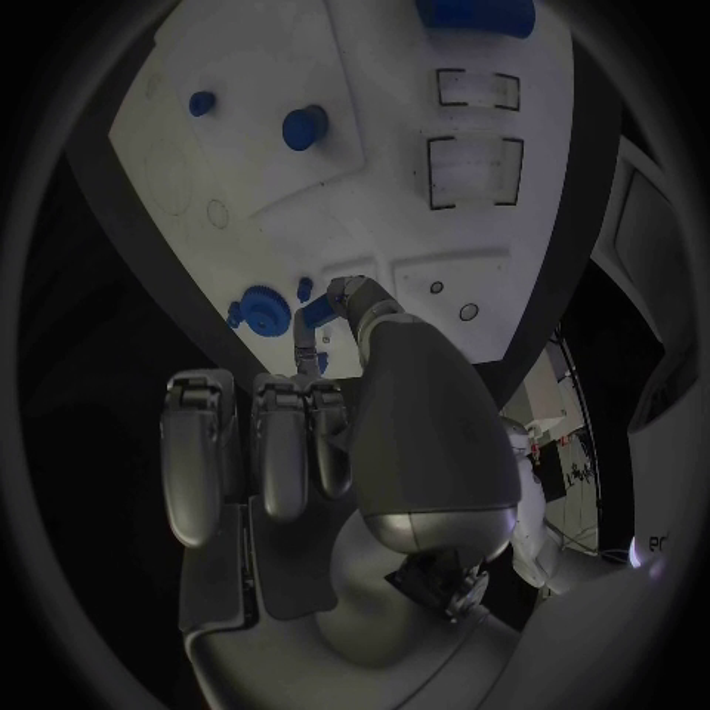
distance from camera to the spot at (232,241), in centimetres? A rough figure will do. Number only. 16
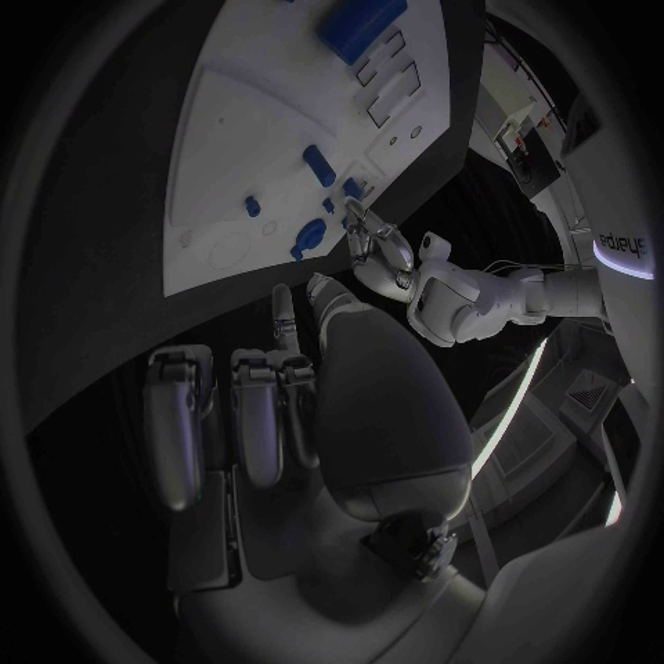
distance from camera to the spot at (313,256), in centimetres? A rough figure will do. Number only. 44
